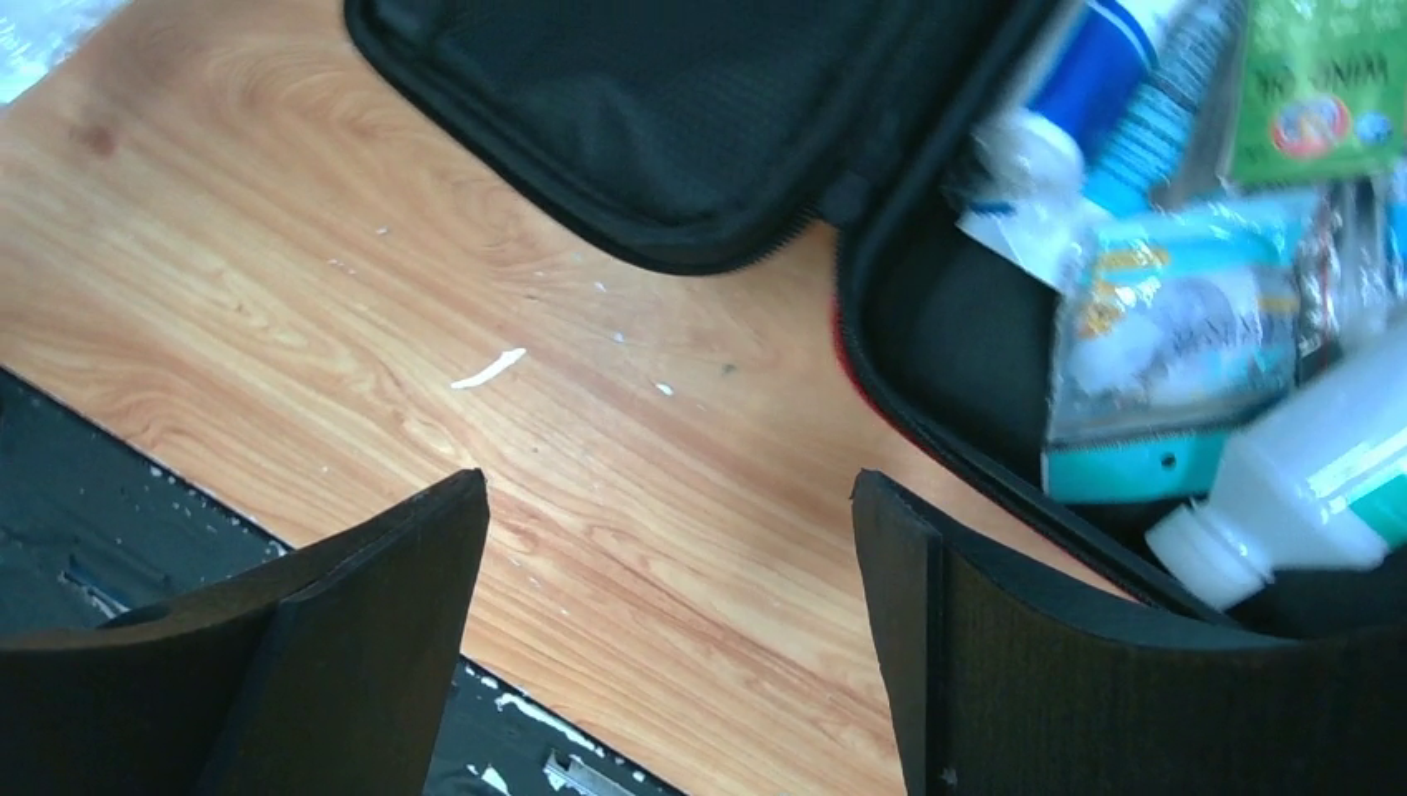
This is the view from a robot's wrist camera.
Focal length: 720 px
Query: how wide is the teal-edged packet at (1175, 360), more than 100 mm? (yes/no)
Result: no
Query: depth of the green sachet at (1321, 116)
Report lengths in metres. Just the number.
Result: 0.180
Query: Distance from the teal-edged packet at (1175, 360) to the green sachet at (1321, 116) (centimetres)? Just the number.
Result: 7.0
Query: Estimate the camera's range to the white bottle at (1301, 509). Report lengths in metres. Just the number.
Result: 0.192
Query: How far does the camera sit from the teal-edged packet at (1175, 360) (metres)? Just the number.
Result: 0.212
